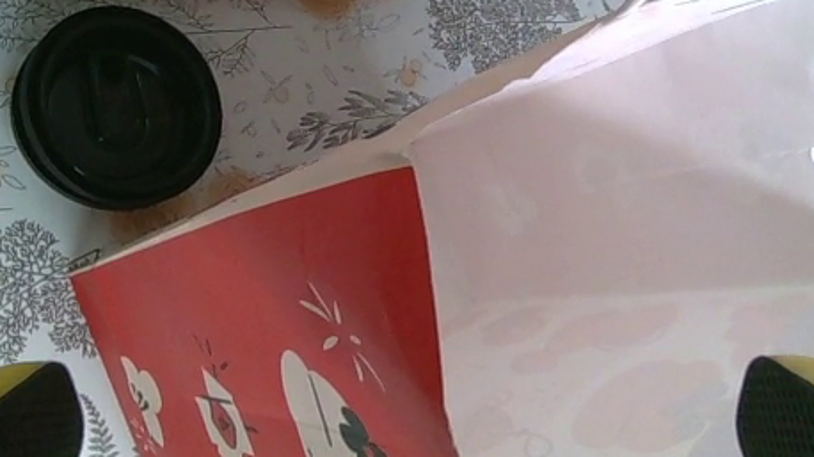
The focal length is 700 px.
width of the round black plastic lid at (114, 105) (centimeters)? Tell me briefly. It's about 9 cm across.
